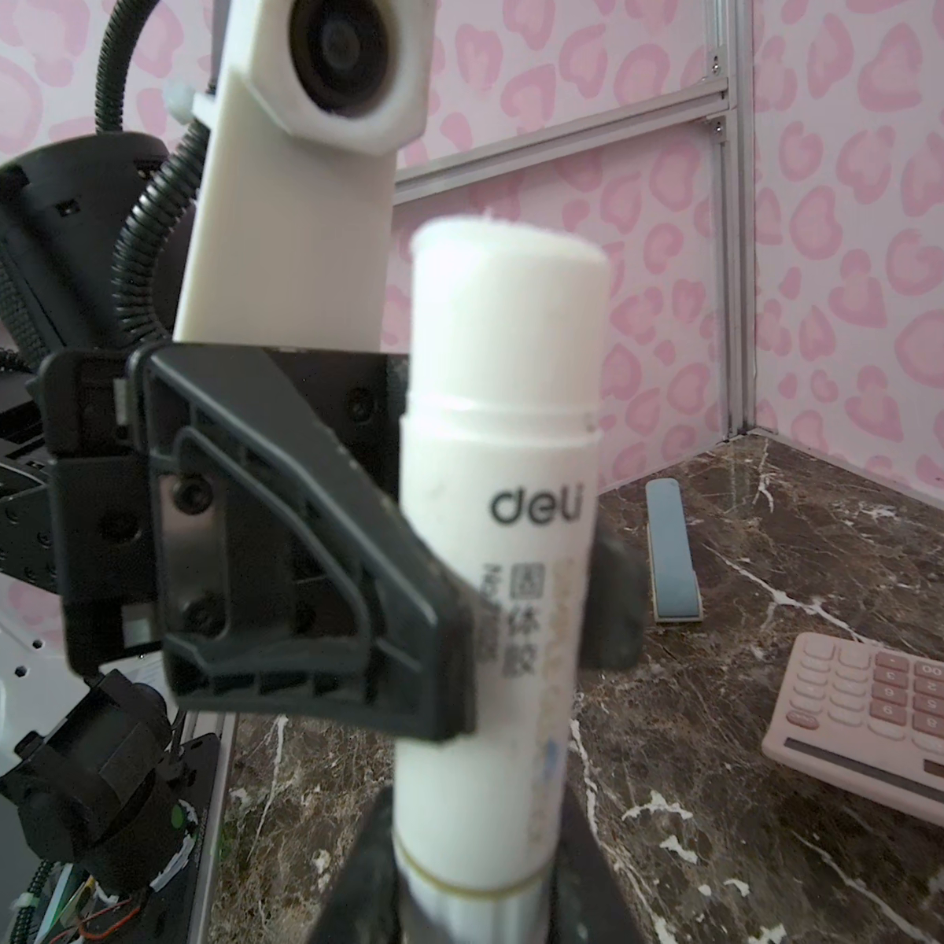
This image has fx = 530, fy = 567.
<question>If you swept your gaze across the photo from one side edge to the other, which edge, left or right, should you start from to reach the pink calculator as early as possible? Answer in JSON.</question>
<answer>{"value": "right"}</answer>
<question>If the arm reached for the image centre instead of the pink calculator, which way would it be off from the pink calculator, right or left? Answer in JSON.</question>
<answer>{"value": "left"}</answer>
